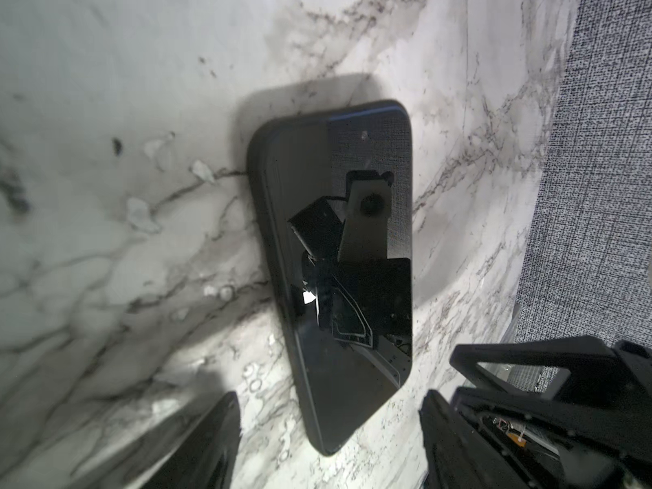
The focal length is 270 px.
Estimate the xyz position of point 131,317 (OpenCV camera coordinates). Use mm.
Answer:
(-51, 18, 72)

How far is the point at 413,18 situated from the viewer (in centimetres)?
12.7

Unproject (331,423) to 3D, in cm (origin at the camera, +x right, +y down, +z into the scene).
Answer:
(0.3, 8.1, 13.0)

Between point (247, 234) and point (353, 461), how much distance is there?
169 mm

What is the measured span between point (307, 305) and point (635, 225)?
1.896 ft

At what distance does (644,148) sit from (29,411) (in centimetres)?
63.6

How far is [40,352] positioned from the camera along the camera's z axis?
0.061 m

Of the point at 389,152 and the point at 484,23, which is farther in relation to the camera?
the point at 484,23

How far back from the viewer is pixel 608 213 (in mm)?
433

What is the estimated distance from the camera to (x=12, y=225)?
0.178 feet

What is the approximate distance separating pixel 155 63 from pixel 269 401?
11.3 cm

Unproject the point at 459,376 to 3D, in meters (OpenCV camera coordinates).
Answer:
(0.160, 0.149, 0.325)

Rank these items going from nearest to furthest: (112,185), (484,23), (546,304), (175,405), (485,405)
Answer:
(112,185)
(175,405)
(485,405)
(484,23)
(546,304)

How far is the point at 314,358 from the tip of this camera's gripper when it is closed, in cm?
2.1

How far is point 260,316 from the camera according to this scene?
0.332 ft

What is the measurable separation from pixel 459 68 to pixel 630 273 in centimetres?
51.1

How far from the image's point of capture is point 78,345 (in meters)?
0.065

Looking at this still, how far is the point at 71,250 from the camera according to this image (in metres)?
0.061

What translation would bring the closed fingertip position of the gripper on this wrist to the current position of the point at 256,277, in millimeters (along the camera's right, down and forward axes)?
(-25, -42, 3)

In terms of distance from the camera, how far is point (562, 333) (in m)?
0.528

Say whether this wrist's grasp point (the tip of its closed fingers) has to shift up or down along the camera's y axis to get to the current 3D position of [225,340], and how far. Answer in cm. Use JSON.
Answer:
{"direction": "up", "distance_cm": 2.2}

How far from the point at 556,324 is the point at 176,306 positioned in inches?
26.96

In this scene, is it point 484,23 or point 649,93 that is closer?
point 484,23

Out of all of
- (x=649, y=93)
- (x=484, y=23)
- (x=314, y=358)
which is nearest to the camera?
(x=314, y=358)

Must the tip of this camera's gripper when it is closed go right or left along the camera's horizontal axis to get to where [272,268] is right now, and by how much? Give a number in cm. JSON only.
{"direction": "left", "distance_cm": 1.9}

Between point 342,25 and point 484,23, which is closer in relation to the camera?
point 342,25

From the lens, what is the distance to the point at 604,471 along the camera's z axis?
114 millimetres
